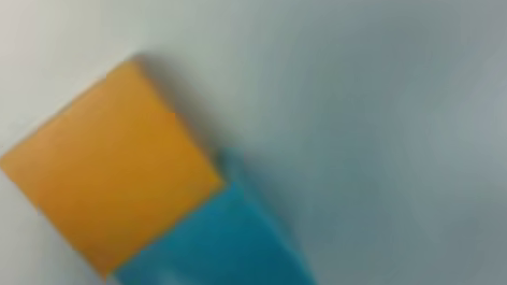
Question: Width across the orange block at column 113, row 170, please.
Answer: About 4.4cm across.

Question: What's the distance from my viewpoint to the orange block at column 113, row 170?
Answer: It's 17.8cm away.

